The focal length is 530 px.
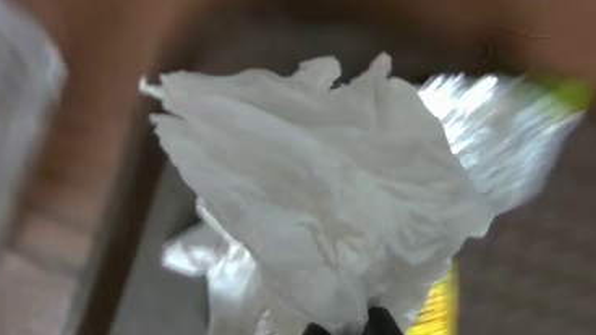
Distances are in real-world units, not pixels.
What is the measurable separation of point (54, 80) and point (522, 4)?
0.715 feet

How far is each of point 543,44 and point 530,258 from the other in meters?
0.107

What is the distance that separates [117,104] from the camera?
23.0 centimetres

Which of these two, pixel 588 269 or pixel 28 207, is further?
pixel 588 269

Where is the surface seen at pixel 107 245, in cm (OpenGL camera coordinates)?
(-8.0, -3.3, -23.2)

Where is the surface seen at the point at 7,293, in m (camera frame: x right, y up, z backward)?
(-0.119, -0.052, -0.229)

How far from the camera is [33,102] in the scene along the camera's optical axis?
225 millimetres

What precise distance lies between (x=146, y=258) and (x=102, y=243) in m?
0.019

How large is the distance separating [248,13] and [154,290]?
0.126 meters

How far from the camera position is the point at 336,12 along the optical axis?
23.8 cm

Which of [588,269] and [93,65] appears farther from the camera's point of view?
[588,269]

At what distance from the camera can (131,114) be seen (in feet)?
0.759

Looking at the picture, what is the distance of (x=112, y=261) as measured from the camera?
232 mm

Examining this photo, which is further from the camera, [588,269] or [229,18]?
[588,269]

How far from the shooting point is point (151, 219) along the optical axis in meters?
0.231

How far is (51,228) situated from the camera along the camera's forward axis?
0.230m

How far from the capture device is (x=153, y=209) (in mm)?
231

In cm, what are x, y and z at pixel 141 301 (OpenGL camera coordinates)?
(-6.6, -5.7, -23.3)

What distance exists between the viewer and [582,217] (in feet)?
0.837

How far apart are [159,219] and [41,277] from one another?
0.175 feet

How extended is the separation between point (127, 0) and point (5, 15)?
48mm
